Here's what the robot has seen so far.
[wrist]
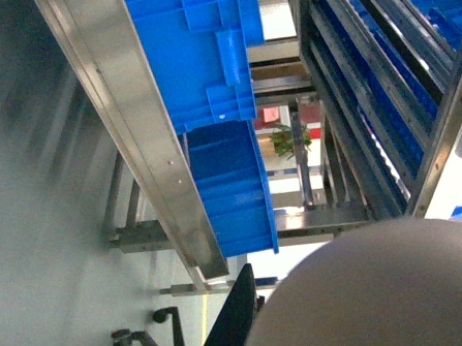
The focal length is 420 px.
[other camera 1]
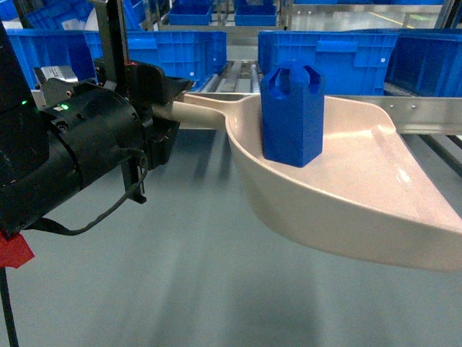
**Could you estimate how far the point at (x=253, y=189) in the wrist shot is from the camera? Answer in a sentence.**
In camera coordinates, the point at (x=253, y=189) in the wrist shot has a depth of 1110 mm.

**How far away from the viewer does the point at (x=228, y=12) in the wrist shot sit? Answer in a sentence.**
The point at (x=228, y=12) in the wrist shot has a depth from the camera of 581 mm.

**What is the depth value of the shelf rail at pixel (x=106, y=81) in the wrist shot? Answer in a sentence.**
Seen from the camera, the shelf rail at pixel (x=106, y=81) in the wrist shot lies at a depth of 588 mm.

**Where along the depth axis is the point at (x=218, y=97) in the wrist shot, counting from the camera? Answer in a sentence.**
The distance between the lens and the point at (x=218, y=97) in the wrist shot is 710 mm.

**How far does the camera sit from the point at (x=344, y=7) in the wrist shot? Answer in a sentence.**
The distance between the camera and the point at (x=344, y=7) in the wrist shot comes out to 1104 mm.

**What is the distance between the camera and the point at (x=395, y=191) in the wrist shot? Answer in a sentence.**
Along the camera's viewing axis, the point at (x=395, y=191) in the wrist shot is 1027 mm out.

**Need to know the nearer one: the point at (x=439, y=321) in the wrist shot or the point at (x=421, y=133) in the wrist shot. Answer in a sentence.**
Comparing how far the point at (x=439, y=321) in the wrist shot and the point at (x=421, y=133) in the wrist shot are from the camera, the nearer is the point at (x=439, y=321) in the wrist shot.

